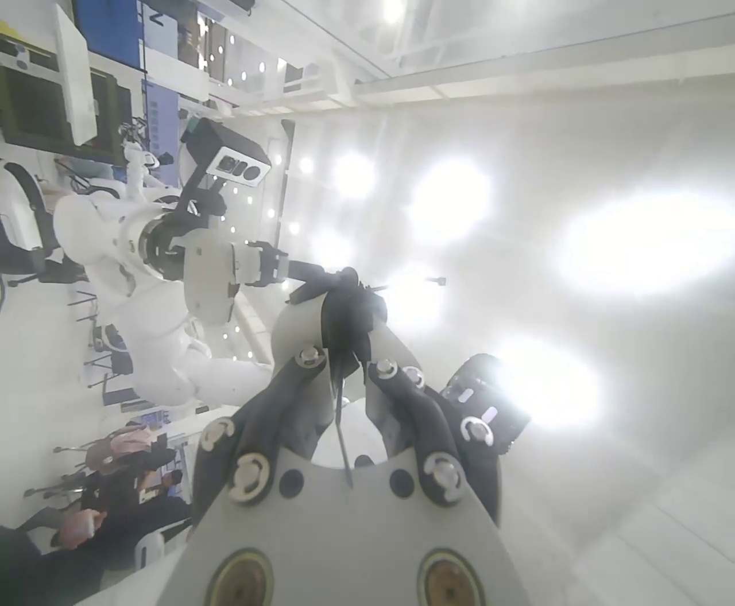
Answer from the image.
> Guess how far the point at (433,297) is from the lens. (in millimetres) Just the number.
4363
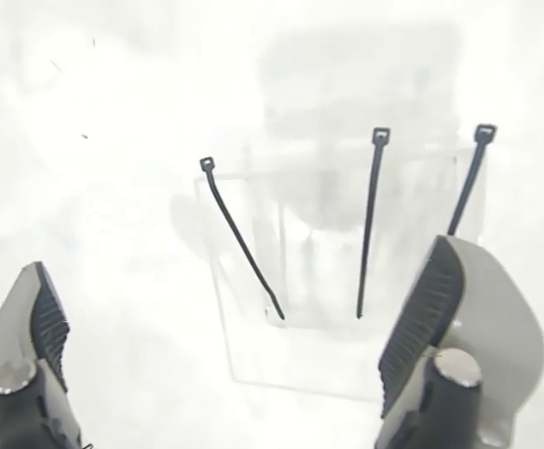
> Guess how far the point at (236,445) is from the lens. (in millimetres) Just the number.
235
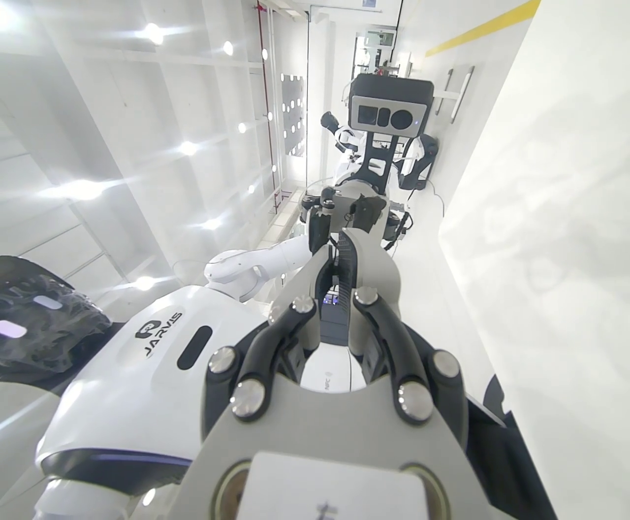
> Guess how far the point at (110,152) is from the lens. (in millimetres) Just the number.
3739
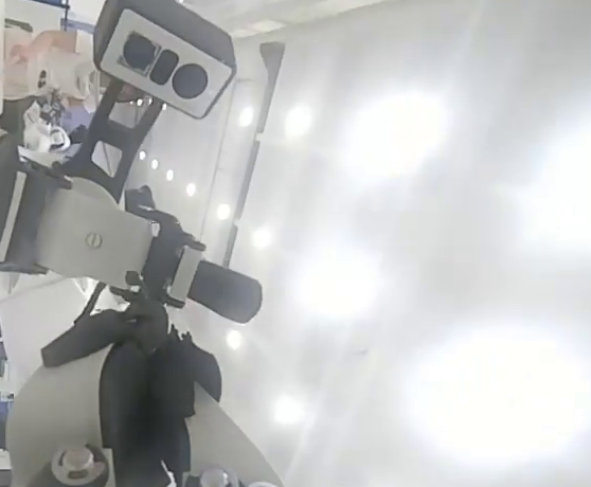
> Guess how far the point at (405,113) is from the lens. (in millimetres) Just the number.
5716
